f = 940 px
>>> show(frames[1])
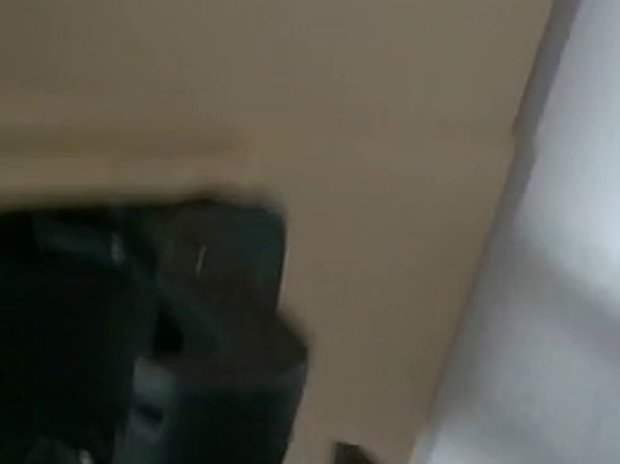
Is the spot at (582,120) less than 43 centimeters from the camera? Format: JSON {"estimate": true}
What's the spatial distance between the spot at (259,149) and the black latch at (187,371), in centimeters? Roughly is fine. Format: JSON {"estimate_cm": 8}
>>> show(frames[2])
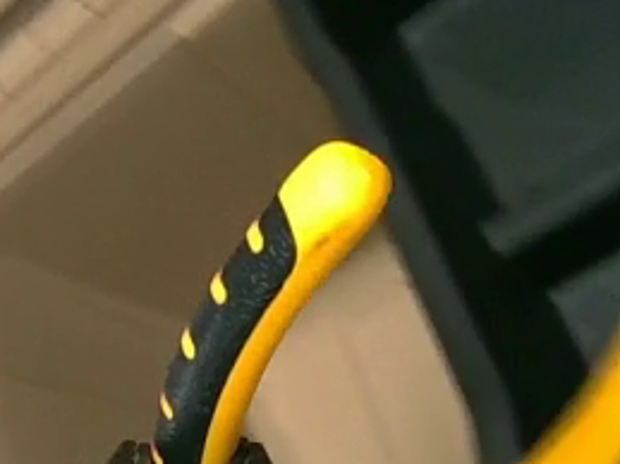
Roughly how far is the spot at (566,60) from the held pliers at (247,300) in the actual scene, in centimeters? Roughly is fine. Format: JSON {"estimate_cm": 15}
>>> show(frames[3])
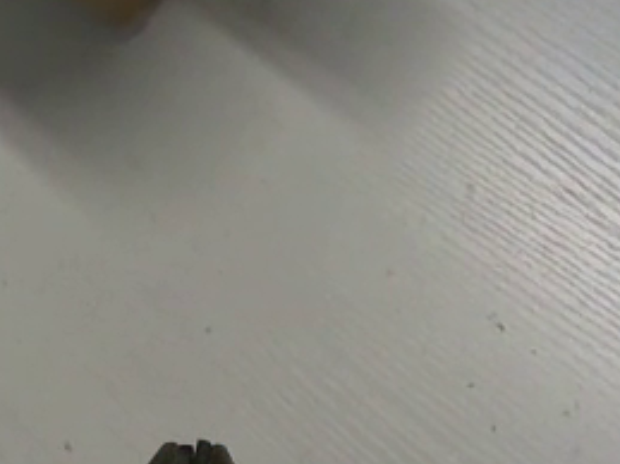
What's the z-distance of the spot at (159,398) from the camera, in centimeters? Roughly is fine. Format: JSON {"estimate_cm": 37}
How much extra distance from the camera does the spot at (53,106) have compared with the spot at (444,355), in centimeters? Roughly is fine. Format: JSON {"estimate_cm": 7}
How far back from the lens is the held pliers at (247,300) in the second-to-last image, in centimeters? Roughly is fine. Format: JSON {"estimate_cm": 12}
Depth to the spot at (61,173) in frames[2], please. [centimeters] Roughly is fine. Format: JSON {"estimate_cm": 30}
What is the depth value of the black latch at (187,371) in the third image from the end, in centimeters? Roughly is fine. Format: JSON {"estimate_cm": 10}
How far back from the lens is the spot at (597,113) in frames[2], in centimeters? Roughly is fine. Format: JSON {"estimate_cm": 23}
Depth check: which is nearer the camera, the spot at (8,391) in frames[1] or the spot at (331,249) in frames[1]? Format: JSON {"estimate": "spot at (8,391) in frames[1]"}
